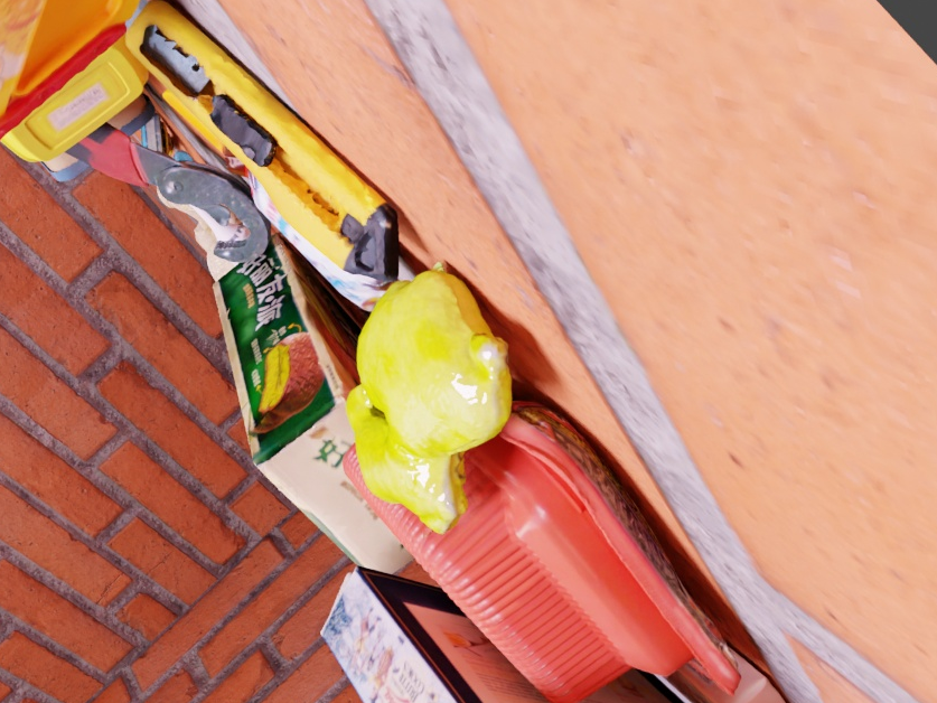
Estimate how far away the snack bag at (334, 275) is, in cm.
40.4
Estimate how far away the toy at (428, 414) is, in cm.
36.7
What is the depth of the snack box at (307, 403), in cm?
63.1
